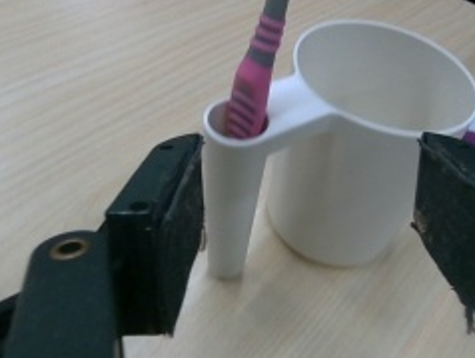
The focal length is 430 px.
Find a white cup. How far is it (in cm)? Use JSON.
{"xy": [378, 89], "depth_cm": 21.3}
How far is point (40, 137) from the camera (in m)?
0.246
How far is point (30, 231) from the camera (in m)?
0.205
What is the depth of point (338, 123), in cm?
14.9
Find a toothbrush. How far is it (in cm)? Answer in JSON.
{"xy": [250, 99], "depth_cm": 13.0}
